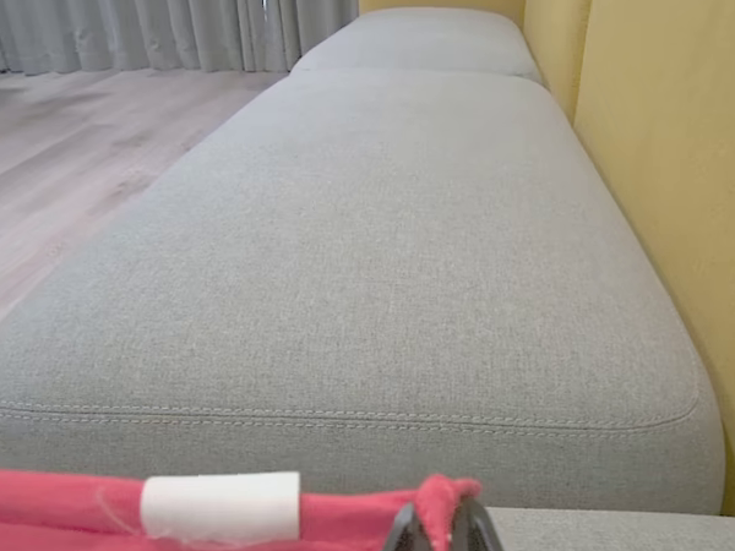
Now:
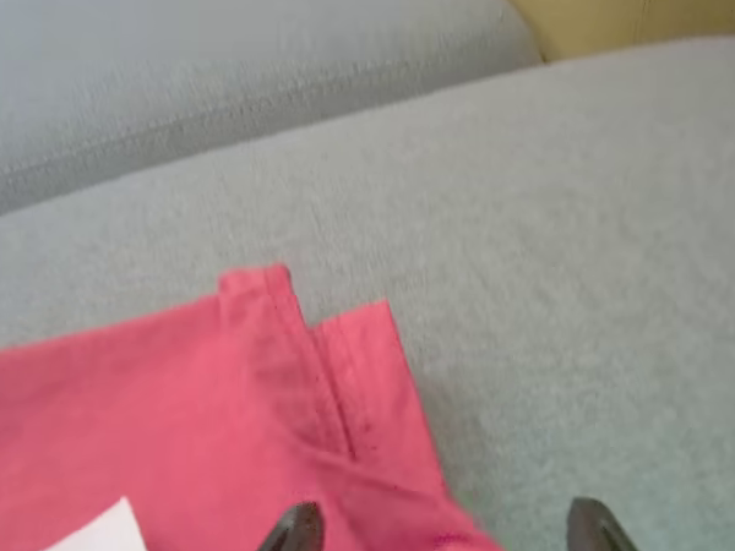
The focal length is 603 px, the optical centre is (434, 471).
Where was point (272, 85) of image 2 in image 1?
[447, 412]
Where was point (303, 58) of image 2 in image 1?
[486, 394]
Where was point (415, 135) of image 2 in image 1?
out of view
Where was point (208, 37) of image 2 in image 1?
[403, 338]
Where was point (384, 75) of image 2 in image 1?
[561, 435]
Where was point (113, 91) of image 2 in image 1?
[294, 365]
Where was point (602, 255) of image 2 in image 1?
out of view
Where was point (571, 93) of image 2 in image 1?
out of view
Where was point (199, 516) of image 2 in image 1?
out of view
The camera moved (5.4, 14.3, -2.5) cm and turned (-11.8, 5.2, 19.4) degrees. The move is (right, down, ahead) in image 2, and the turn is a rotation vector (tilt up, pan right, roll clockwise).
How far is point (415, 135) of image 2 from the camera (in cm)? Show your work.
Same point in image 1: out of view, so can't triangulate
Depth ≈ 25.0 cm
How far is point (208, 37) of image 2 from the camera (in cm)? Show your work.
Same point in image 1: (403, 338)
Lens distortion: too large to triangulate
Depth ≈ 39.8 cm
